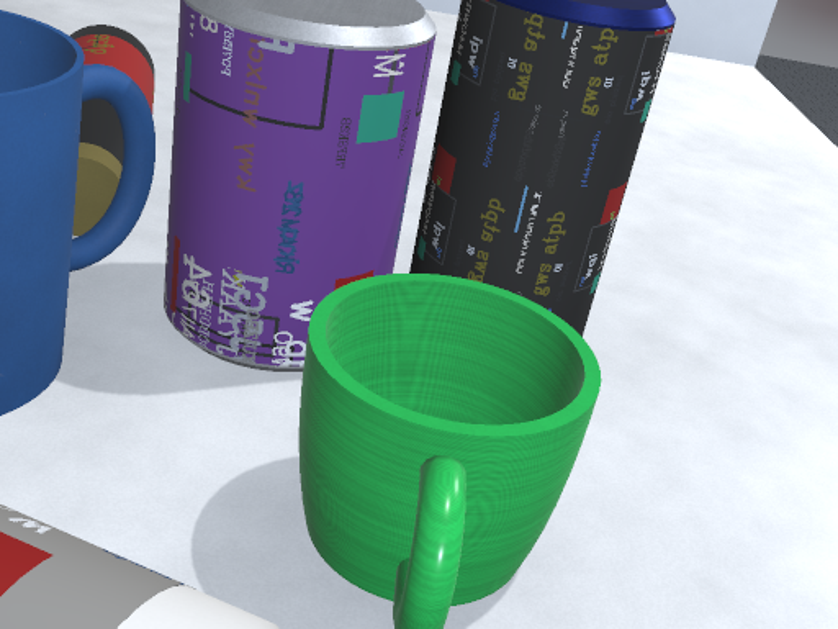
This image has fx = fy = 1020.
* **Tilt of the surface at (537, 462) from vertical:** 1 deg
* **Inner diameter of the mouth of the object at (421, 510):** 2.5 inches
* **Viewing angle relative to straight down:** 61 deg
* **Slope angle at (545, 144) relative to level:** 90 deg
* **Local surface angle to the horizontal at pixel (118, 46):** 18 deg
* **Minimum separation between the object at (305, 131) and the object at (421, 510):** 1.4 inches
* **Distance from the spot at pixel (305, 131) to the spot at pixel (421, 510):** 4.7 inches
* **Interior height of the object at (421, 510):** 2.1 inches
